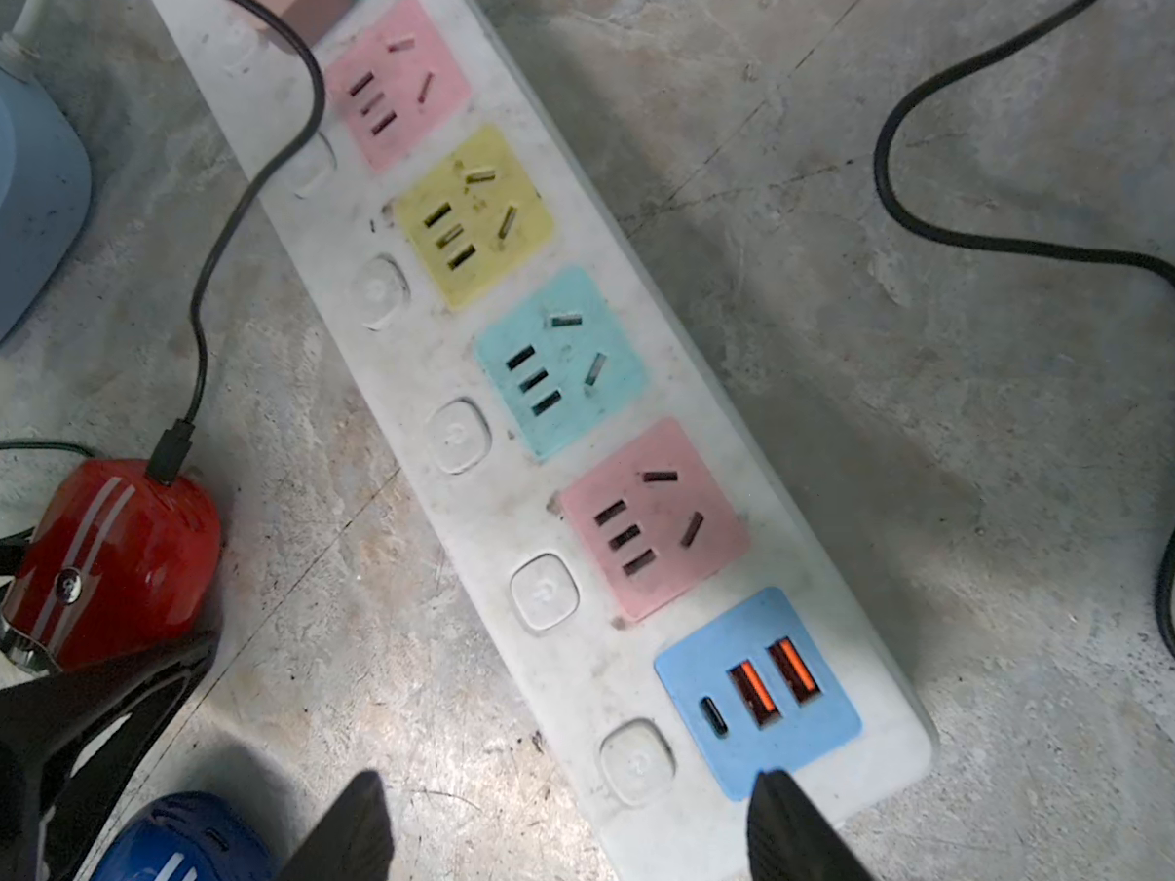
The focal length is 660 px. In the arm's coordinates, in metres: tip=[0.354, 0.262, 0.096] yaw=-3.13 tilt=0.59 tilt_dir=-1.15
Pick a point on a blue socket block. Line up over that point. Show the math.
Blue socket block: at (751, 684)
Spot straight below the gripper: (626, 686)
Error right in the image ≈ 0.028 m
Error up in the image ≈ 0.003 m
Image right, in the arm's axes = (cos(yaw), sin(yaw)) = (cos(-3.13), sin(-3.13)) = (-1.000, -0.012)
Image up, in the arm's axes = (-sin(yaw), cos(yaw)) = (0.012, -1.000)
Move = error right · image right + error up · image up = 0.028 · (-1.000, -0.012) + 0.003 · (0.012, -1.000) = (-0.028, -0.003) m
New position = tip + move = (0.354, 0.262) + (-0.028, -0.003) = (0.326, 0.259) m
Length of the move = √((-0.028)² + (-0.003)²) = 0.028 m
Already lined up (within 0.02 m)? 0.028 ≥ 0.02, so no
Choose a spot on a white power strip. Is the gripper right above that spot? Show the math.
White power strip: at (537, 384)
Spot straight below the gripper: (626, 686)
Error right in the image ≈ -0.022 m
Error up in the image ≈ 0.067 m
Image right, in the arm's axes = (cos(yaw), sin(yaw)) = (cos(-3.13), sin(-3.13)) = (-1.000, -0.012)
Image up, in the arm's axes = (-sin(yaw), cos(yaw)) = (0.012, -1.000)
Move = error right · image right + error up · image up = -0.022 · (-1.000, -0.012) + 0.067 · (0.012, -1.000) = (0.023, -0.067) m
New position = tip + move = (0.354, 0.262) + (0.023, -0.067) = (0.377, 0.195) m
Length of the move = √(0.023² + (-0.067)²) = 0.071 m
Lined up (within 0.02 m)? 0.071 ≥ 0.02, so no
